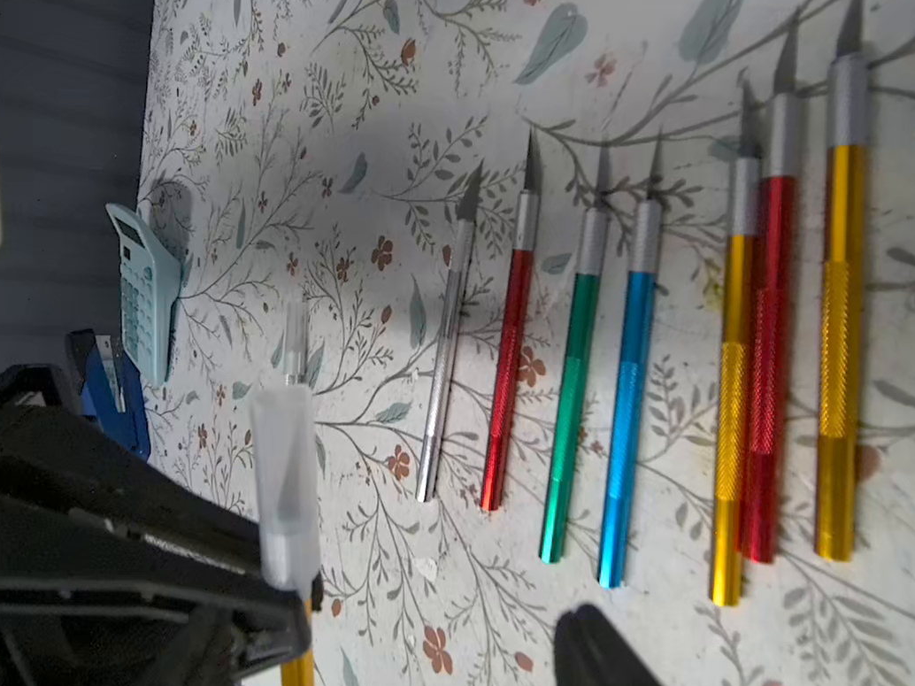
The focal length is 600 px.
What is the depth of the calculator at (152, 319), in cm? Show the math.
Actual span ≈ 14.0 cm
Edges: (141, 218), (160, 385)
Apparent span = sqrt((160 - 141)^2 + (385 - 218)^2) = 168 px
Depth = focal length * actual span / apparent span = 600 * 14.0 / 168 = 50.0 cm
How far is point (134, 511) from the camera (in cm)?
13.6
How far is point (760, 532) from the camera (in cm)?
15.5
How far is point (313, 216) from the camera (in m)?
0.353
